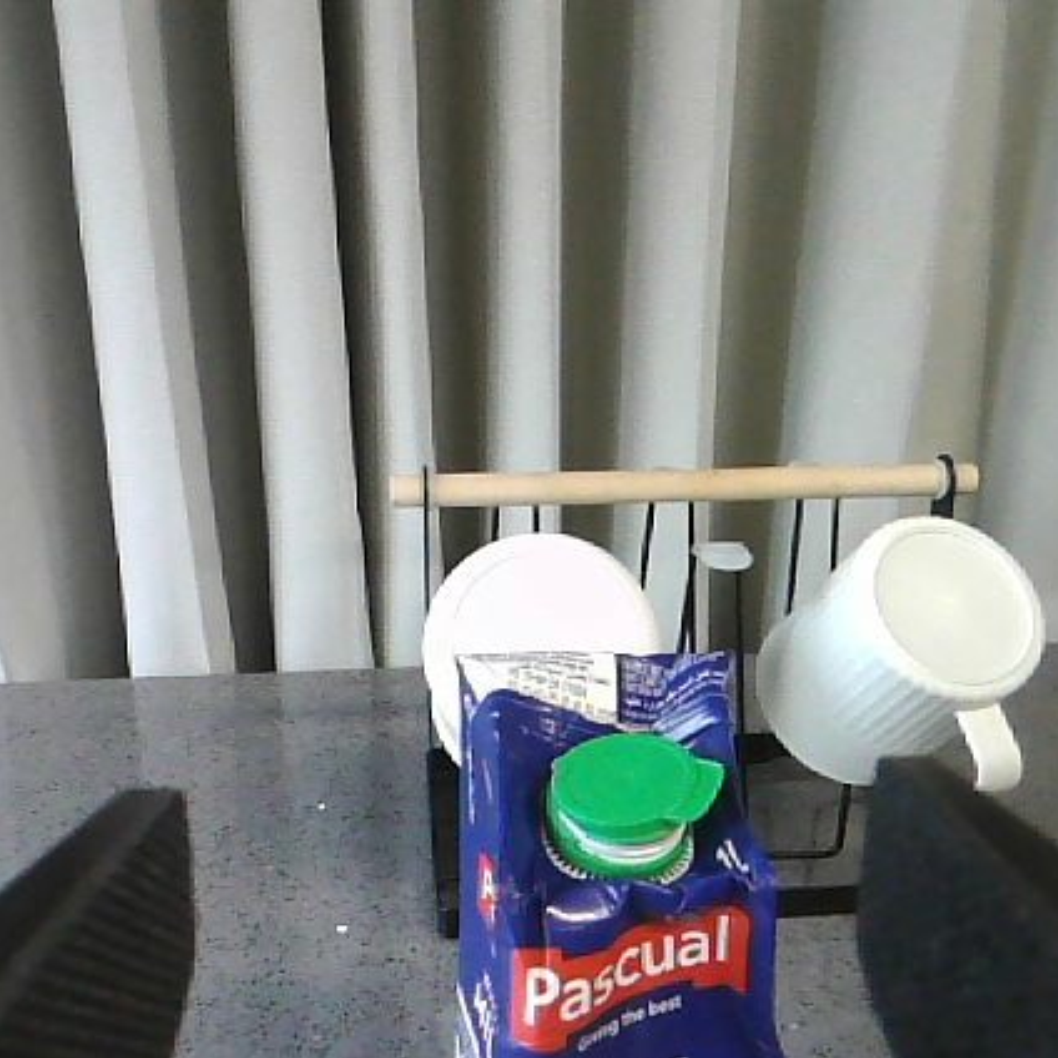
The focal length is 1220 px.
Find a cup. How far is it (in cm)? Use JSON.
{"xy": [917, 637], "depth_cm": 43.9}
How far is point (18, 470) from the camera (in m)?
0.67
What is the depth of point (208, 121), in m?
0.63
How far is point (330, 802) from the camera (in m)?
0.58
